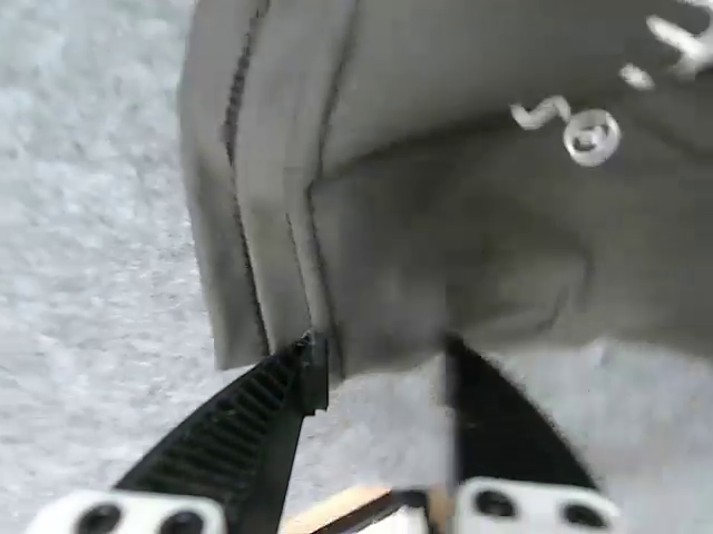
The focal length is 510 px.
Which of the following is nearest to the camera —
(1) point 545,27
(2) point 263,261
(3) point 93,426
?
(1) point 545,27

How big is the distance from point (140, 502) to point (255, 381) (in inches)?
1.50

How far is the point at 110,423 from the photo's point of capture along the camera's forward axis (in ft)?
0.568

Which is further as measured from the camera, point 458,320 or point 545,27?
point 458,320

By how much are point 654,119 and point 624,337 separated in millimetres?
69

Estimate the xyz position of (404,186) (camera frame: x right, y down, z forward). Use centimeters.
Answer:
(1.4, -1.8, 12.0)

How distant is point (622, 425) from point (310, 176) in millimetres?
157

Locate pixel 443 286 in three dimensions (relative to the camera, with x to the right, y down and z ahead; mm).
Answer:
(27, 6, 137)

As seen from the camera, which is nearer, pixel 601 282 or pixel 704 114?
pixel 704 114

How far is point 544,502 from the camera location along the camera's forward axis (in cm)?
7.6

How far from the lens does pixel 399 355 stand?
151mm

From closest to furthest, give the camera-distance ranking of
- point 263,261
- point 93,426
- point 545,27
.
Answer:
1. point 545,27
2. point 263,261
3. point 93,426

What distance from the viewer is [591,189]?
12.5cm

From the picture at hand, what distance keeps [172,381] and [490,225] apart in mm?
109

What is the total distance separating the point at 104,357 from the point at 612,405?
0.174m

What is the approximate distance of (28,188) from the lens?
121 millimetres

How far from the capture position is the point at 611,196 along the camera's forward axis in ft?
0.412

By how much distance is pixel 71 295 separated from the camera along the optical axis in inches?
5.52

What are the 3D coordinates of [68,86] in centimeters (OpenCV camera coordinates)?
(-5.9, -3.8, 10.8)

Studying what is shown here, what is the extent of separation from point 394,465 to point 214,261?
11.6cm

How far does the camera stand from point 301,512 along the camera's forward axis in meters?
0.214

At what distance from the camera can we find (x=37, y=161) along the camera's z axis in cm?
11.7
